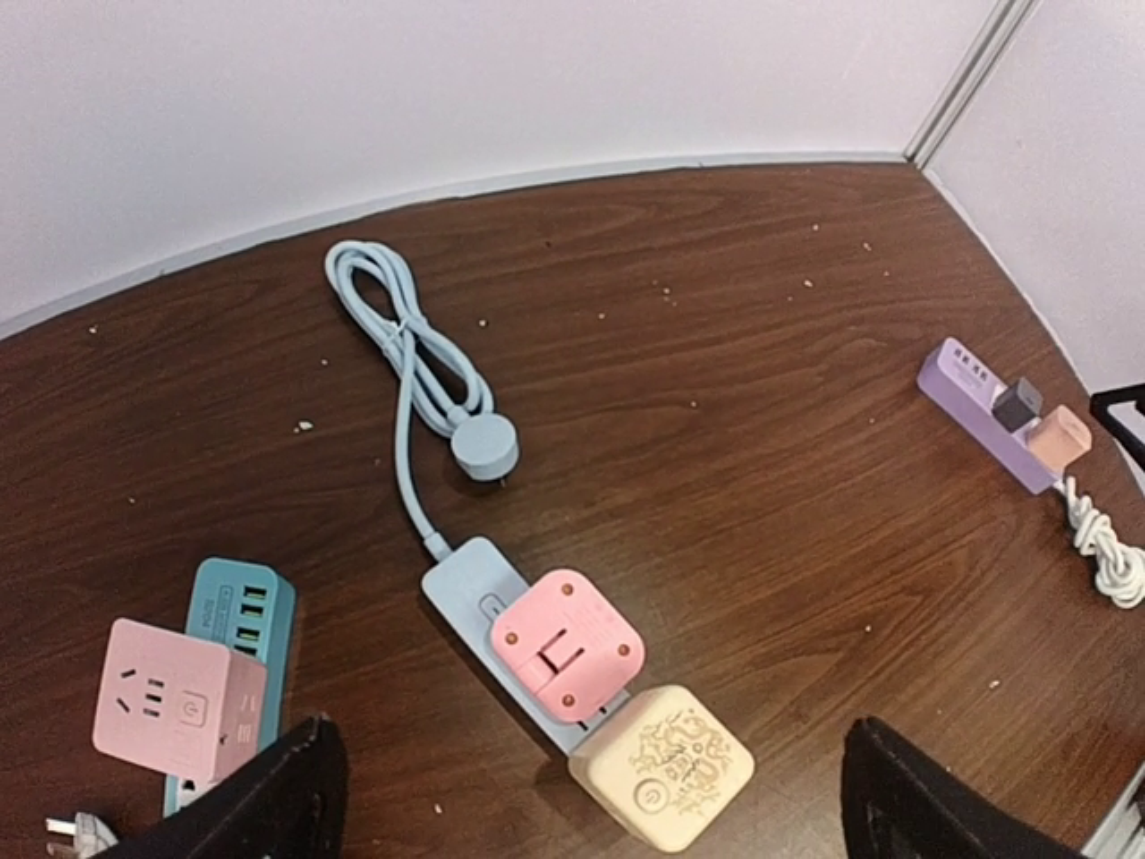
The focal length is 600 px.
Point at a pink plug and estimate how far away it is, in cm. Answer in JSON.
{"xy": [568, 645], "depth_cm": 27.3}
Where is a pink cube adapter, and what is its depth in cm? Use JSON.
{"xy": [176, 698], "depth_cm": 18.8}
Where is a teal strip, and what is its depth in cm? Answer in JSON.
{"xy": [237, 612], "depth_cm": 26.3}
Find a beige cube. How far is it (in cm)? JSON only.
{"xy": [662, 766], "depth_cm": 21.8}
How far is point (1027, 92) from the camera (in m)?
0.507
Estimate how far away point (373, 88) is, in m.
0.364
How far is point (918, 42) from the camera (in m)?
0.502
